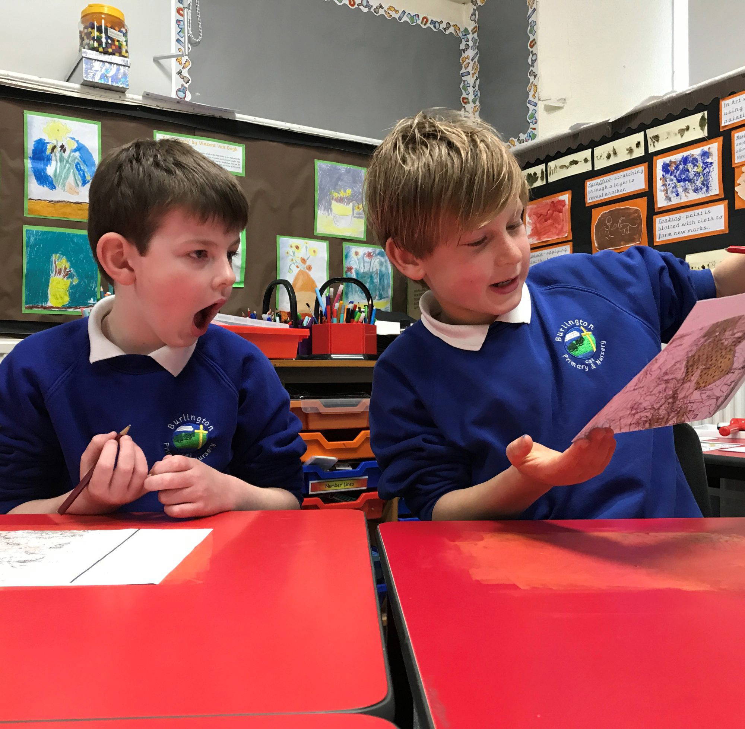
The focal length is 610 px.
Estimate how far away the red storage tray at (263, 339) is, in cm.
169.1
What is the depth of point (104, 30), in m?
1.796
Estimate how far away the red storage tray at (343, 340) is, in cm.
183.1
